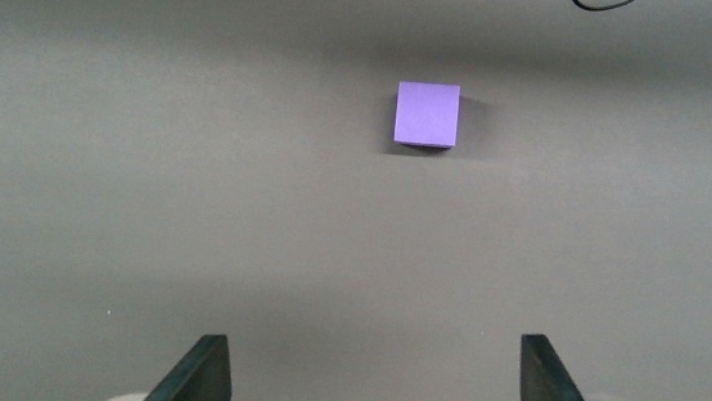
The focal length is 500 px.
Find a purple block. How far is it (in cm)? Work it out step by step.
Pixel: (427, 104)
Edge pixels: (424, 145), (429, 84)
Size in the image = sqrt((429 - 424)**2 + (145 - 84)**2) = 61 px
Real size ~ 6.0 cm
Distance = focal length * real size / size in the image = 500 * 6.0 / 61 = 49.2 cm
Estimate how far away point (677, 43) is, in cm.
53.2
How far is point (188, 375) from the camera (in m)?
0.126
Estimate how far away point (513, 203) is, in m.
0.545
